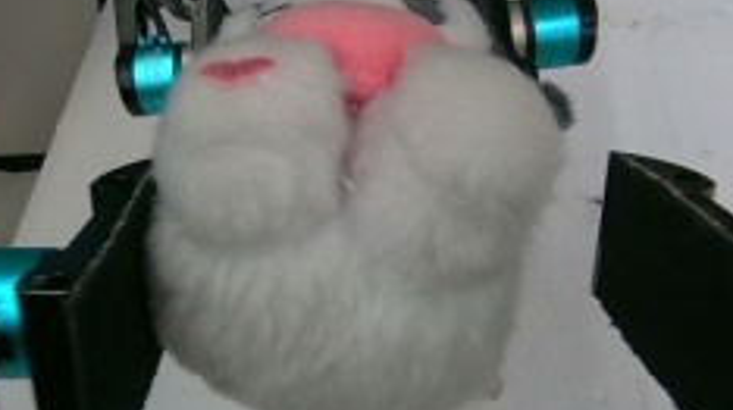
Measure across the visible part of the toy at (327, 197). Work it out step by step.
Real span ≈ 4.2 cm
Edges: (154, 150), (523, 251)
Apparent span = √((523 - 154)² + (251 - 150)²) = 383 px
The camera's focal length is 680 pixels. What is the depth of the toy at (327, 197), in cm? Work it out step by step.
Depth = focal length × real span / apparent span = 680 × 4.2 / 383 = 7.5 cm
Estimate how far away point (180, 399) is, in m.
0.26
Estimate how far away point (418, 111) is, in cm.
6.9
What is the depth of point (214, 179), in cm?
7.0
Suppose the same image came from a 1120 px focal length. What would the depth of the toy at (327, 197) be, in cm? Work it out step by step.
Depth = focal length × real span / apparent span = 1120 × 4.2 / 383 = 12.3 cm
